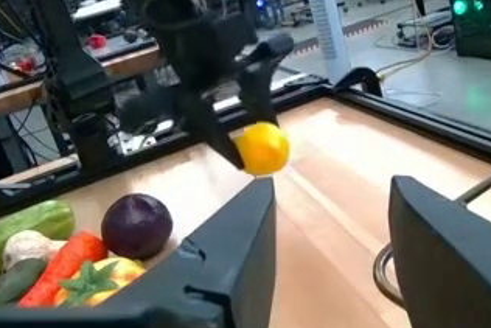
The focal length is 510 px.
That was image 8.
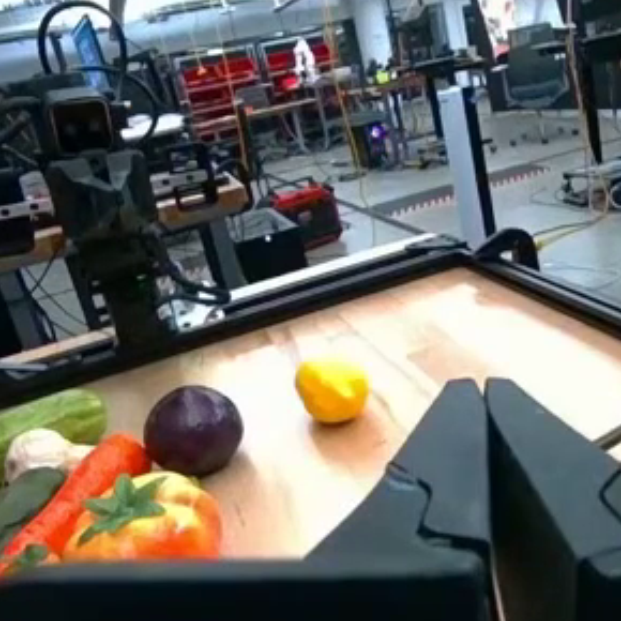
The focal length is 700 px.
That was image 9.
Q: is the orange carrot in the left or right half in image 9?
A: Left
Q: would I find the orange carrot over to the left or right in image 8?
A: Left
